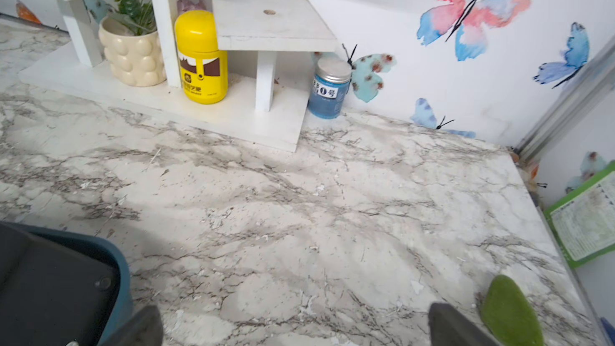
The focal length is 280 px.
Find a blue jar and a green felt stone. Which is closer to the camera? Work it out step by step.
Blue jar: at (333, 70), depth ≈ 46.5 cm
Green felt stone: at (508, 314), depth ≈ 29.9 cm
Depths: 29.9 < 46.5
Closer: green felt stone
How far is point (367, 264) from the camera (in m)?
0.341
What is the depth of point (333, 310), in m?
0.299
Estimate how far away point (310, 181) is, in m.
0.413
